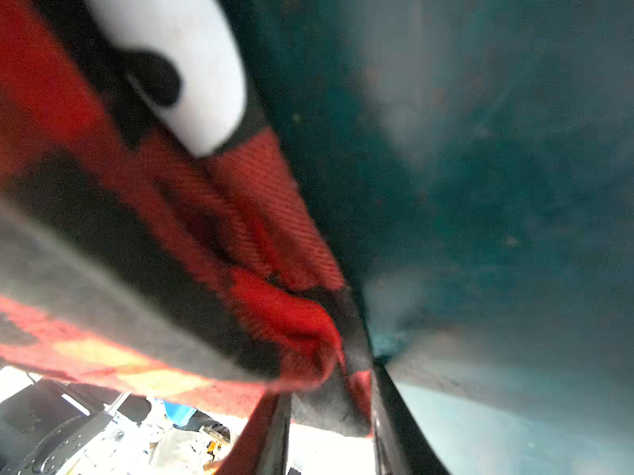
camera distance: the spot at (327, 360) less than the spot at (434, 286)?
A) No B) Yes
A)

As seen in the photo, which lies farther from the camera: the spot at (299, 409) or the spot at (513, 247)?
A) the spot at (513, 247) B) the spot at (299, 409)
B)

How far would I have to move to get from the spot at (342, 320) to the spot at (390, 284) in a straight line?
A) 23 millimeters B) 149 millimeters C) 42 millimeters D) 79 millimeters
A)

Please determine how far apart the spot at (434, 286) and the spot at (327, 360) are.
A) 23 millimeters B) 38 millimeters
B)

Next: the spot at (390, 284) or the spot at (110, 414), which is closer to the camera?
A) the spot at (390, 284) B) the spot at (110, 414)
A)

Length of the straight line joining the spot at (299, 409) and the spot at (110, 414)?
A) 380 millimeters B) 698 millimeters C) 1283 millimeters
A)

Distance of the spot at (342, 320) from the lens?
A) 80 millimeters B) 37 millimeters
A)

